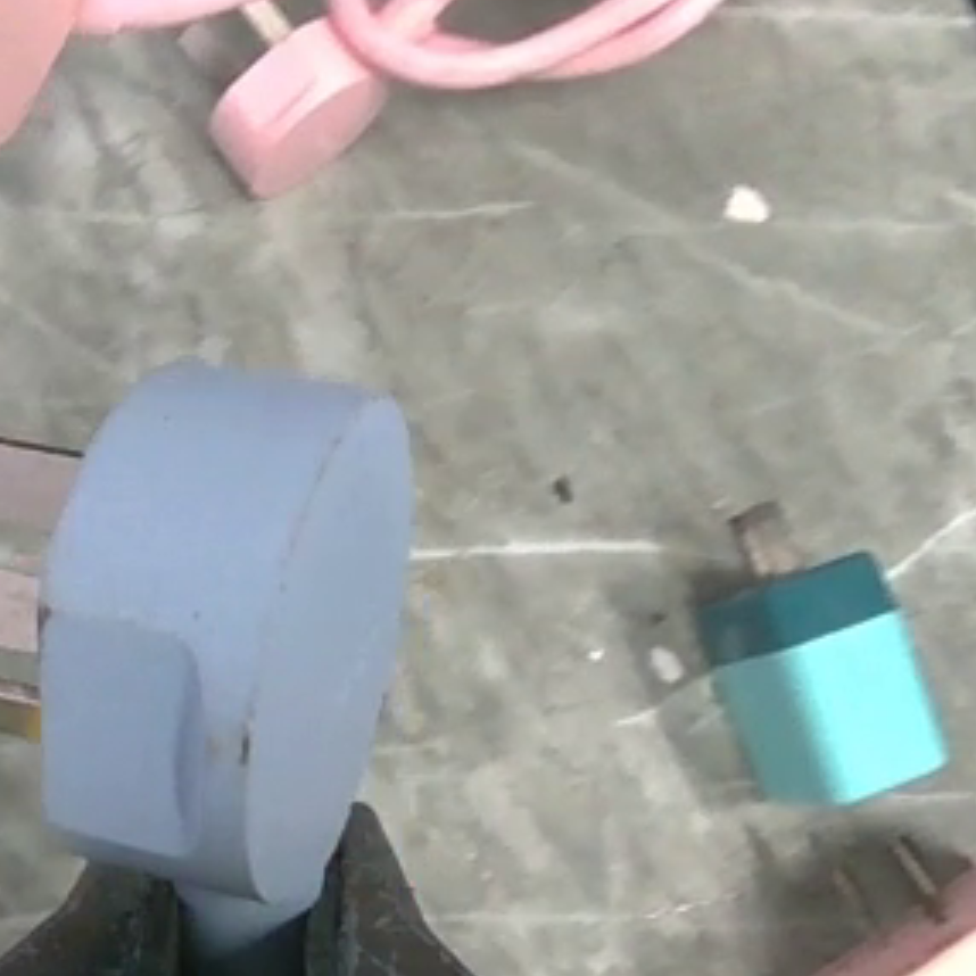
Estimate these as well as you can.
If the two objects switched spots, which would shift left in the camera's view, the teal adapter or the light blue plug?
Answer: the teal adapter
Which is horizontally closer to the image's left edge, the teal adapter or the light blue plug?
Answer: the light blue plug
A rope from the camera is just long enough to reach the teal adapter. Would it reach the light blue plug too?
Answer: yes
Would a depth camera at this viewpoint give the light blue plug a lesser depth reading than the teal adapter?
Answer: yes
